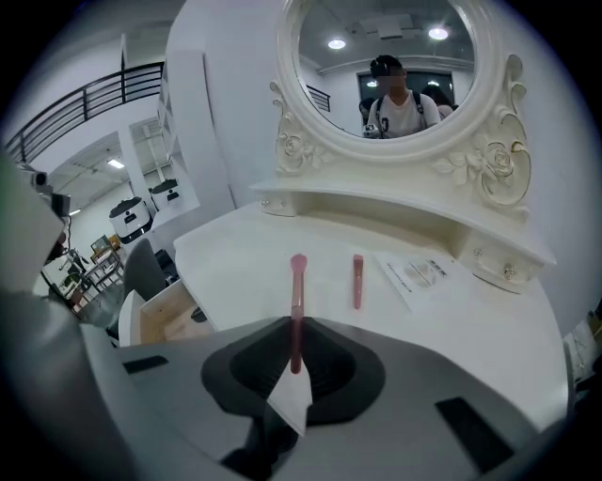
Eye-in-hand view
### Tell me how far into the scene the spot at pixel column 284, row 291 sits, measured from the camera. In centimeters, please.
Roughly 19.1cm

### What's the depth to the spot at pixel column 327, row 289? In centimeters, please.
Roughly 18.4cm

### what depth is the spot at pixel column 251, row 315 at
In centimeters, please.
Roughly 16.4cm

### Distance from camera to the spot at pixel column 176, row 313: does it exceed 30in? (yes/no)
No

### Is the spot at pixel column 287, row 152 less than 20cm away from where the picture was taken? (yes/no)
No

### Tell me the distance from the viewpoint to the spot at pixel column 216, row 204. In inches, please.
Roughly 36.6in

